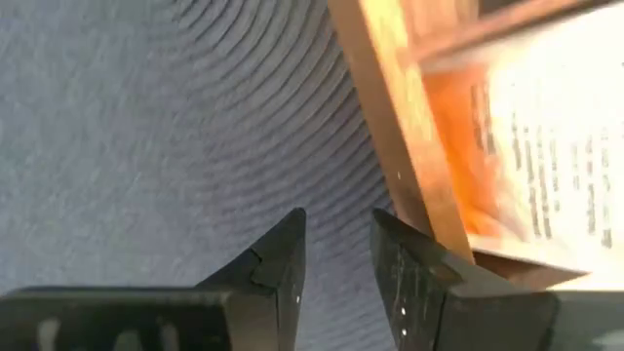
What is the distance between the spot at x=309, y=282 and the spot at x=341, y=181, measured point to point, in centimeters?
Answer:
4.6 centimeters.
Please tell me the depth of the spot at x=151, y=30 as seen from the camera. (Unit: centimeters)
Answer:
11.5 centimeters.
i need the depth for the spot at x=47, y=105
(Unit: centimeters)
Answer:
12.1 centimeters.
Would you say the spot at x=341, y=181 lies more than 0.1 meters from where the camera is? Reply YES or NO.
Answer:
YES.
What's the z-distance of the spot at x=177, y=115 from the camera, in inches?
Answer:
4.8 inches.
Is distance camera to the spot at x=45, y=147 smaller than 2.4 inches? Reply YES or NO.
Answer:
NO.
